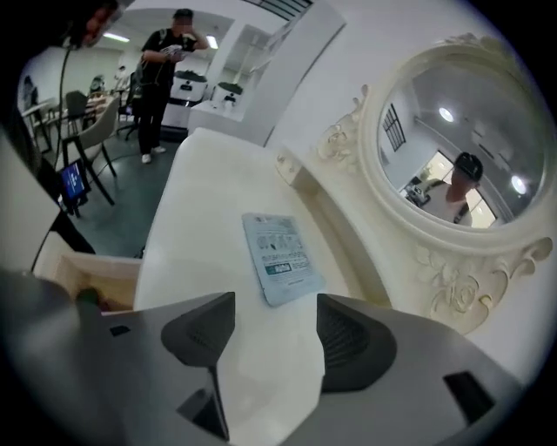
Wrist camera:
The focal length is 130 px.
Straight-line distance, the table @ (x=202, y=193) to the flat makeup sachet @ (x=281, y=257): 16.9 cm.
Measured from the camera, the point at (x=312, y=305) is 17.5 cm away.
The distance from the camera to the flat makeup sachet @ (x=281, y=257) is 20.1 cm.
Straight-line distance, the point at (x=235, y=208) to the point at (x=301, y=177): 24.3 cm.
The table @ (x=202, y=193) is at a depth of 20.2 cm.
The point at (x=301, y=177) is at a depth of 37.4 cm.
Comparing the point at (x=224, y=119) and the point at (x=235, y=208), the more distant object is the point at (x=224, y=119).
